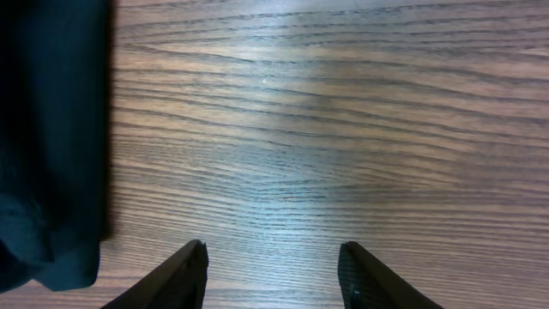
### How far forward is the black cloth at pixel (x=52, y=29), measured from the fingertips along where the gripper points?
3.0 inches.

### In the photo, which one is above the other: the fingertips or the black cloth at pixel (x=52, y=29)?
The black cloth at pixel (x=52, y=29).

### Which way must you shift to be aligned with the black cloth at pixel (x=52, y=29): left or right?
Left.

